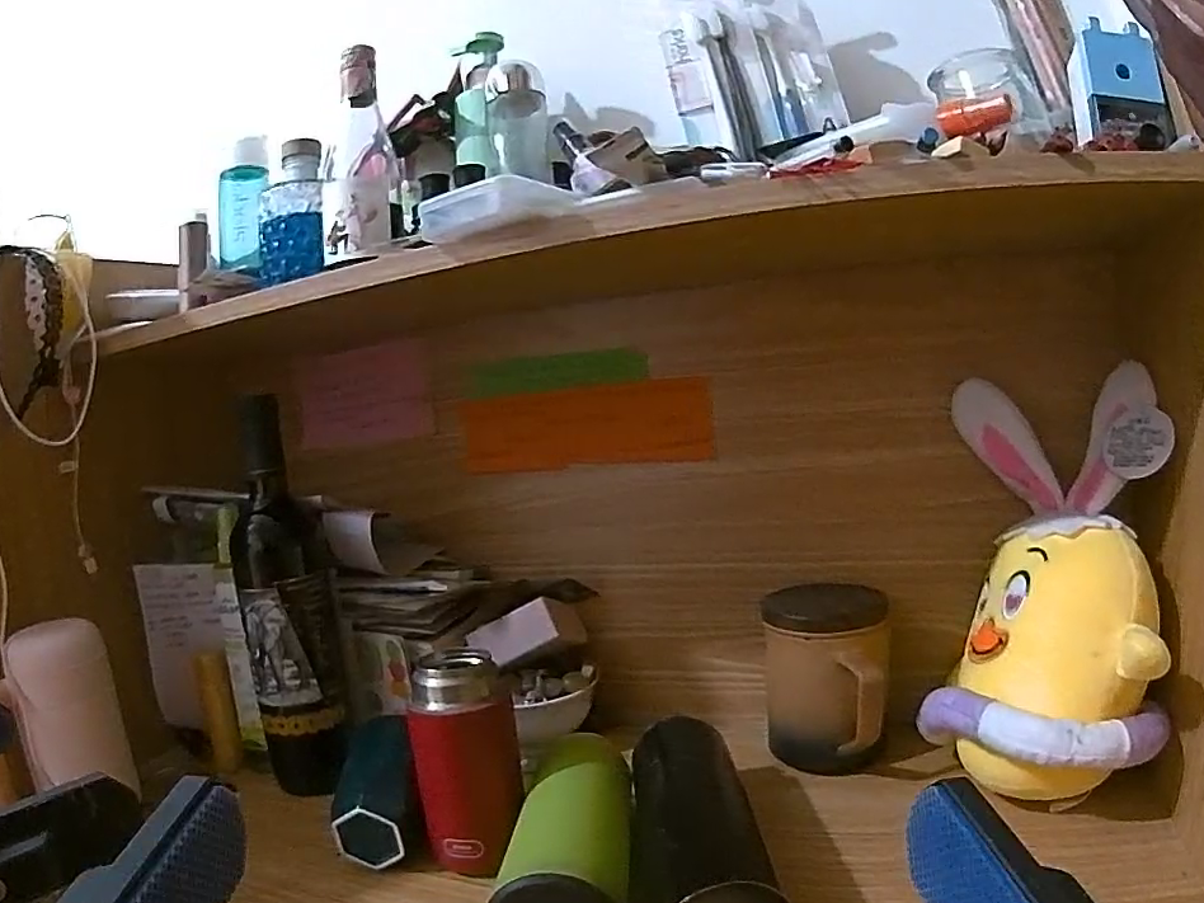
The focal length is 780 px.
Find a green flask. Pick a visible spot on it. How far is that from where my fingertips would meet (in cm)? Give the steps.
Where the fingertips would meet: at (583, 781), depth ≈ 12.9 cm
Green flask: at (565, 874), depth ≈ 32.7 cm
Ahead = object depth − fingertip depth = 32.7 − 12.9 = 19.8 cm
Right of the fingertips ≈ -0.6 cm
Down from the fingertips ≈ 10.0 cm
Straight-line distance = √(ahead² + right² + down²) = √(19.8² + (-0.6)² + 10.0²) = 22.2 cm
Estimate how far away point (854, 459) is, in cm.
54.9
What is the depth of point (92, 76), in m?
0.754
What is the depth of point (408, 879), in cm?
43.6
